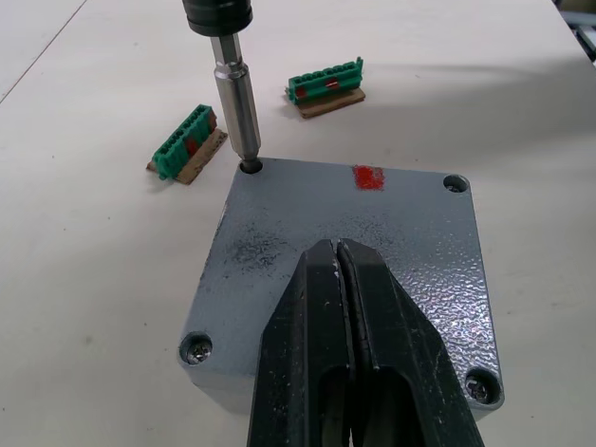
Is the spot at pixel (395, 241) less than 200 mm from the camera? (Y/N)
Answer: Y
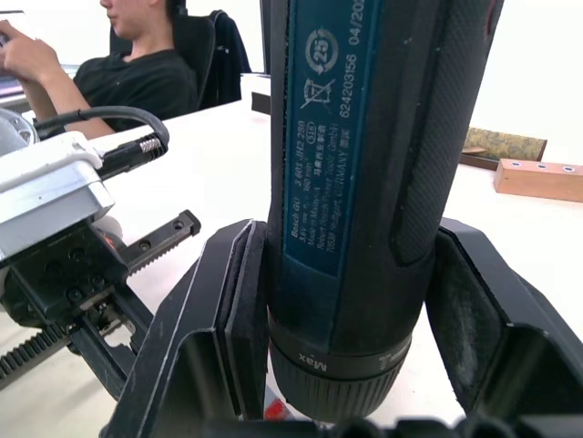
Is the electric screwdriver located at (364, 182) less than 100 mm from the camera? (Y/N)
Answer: Y
